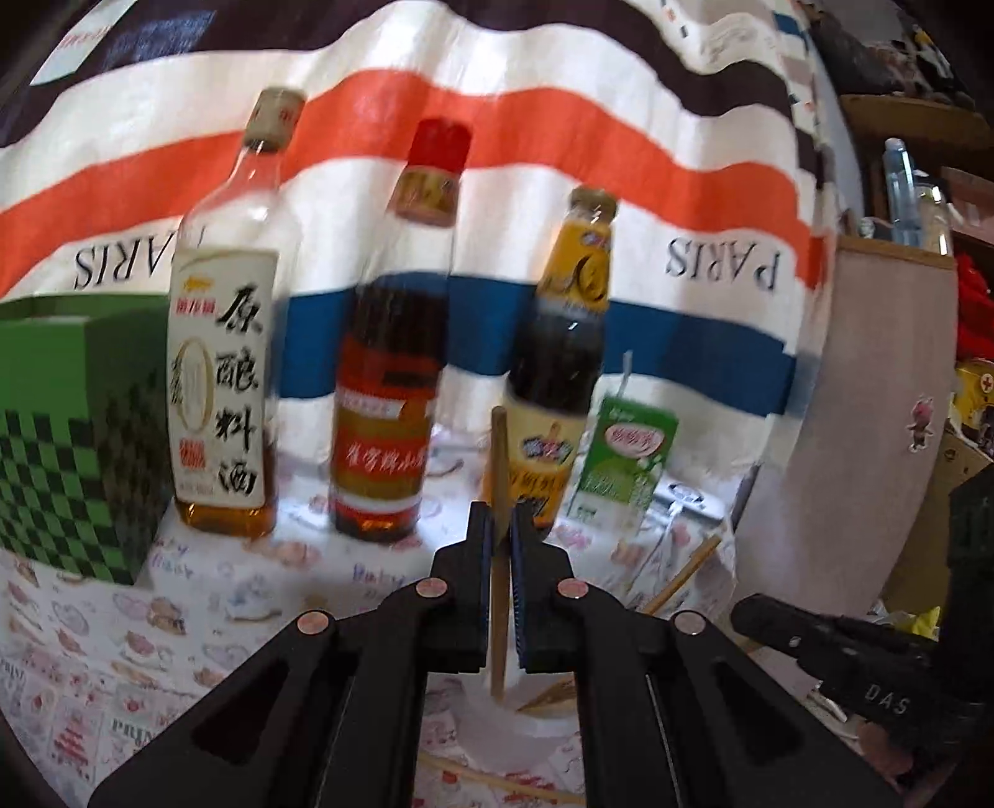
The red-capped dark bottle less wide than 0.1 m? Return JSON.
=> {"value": true}
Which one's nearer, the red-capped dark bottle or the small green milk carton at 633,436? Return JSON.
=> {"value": "red-capped dark bottle"}
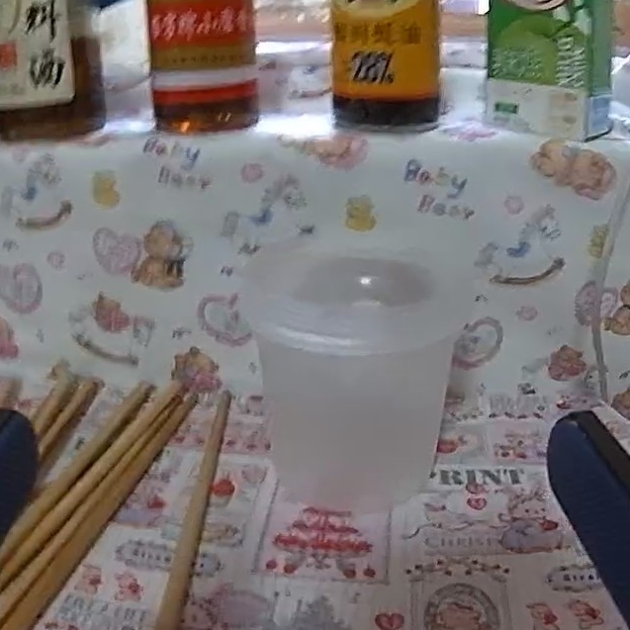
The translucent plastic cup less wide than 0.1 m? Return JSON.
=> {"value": true}
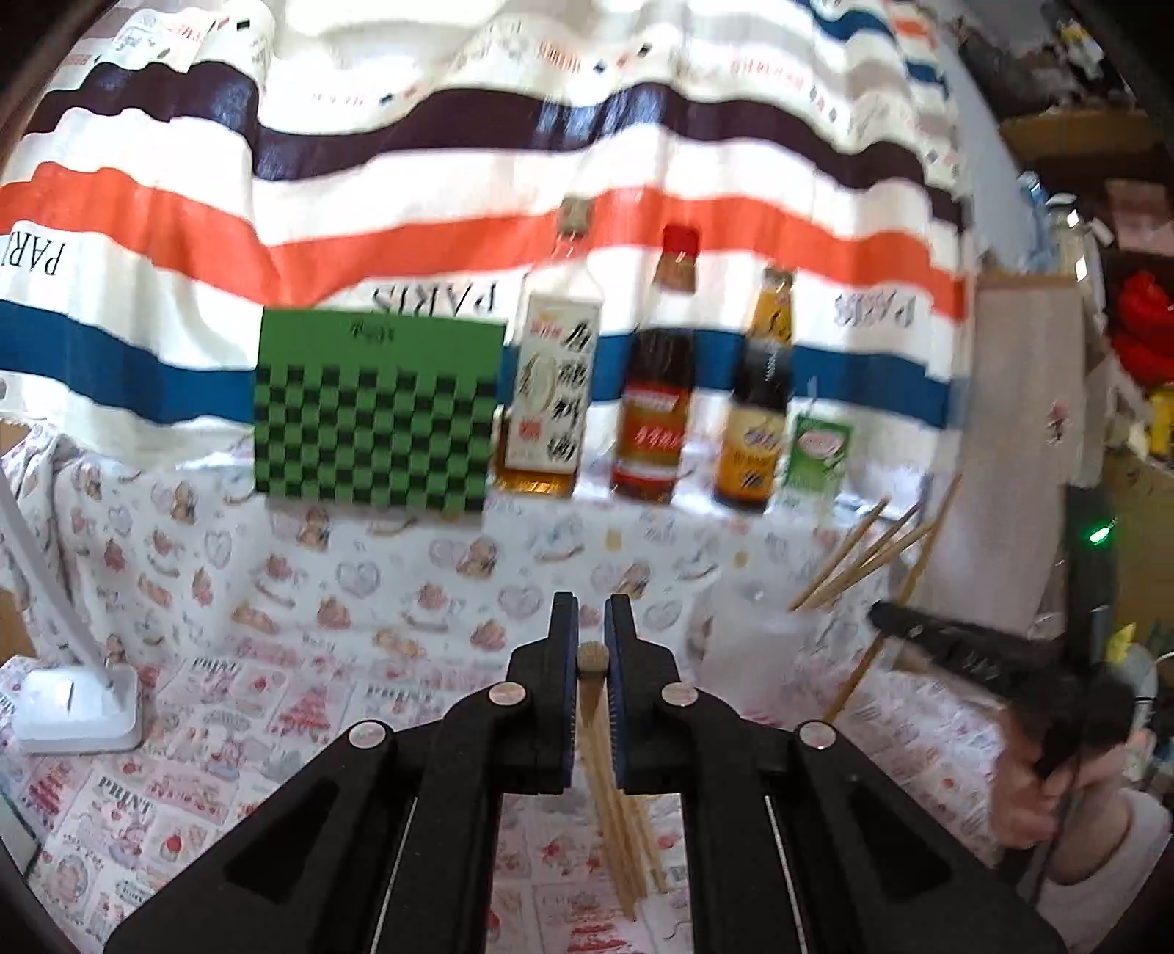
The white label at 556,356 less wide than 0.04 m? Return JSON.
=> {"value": false}
